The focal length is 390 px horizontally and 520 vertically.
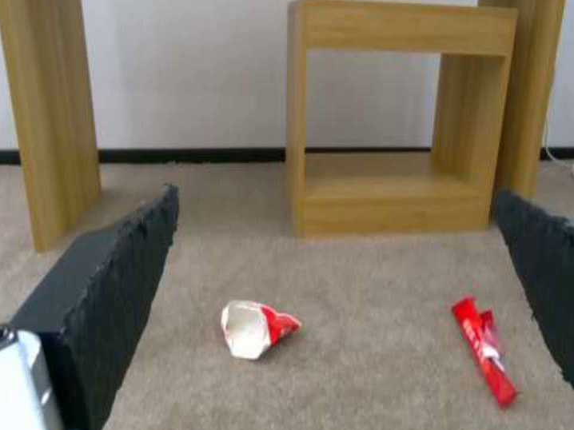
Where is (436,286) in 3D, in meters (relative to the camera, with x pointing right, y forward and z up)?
(0.361, 0.900, -0.129)

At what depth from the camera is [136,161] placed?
5.304 ft

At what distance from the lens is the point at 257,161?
5.420 feet

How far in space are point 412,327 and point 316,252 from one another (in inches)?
12.82

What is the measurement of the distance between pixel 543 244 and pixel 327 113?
1.576m

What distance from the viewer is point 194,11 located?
4.963 feet

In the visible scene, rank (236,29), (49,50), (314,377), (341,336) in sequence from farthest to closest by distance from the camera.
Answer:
1. (236,29)
2. (49,50)
3. (341,336)
4. (314,377)

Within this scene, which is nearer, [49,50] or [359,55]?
[49,50]

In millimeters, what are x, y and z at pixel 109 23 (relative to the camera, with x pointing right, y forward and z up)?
(-687, 1497, 559)

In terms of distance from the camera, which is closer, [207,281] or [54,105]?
[207,281]

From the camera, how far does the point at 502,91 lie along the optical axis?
103.2 centimetres

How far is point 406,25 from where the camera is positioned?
3.232 ft

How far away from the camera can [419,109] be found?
1.654m

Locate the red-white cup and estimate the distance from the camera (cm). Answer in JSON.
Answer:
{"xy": [257, 327], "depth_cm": 71.2}

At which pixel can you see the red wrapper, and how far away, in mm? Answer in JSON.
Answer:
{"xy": [487, 360], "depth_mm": 673}

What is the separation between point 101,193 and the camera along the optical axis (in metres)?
1.350

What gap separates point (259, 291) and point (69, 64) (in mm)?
787

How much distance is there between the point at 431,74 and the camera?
5.327 ft

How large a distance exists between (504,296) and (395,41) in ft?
1.814
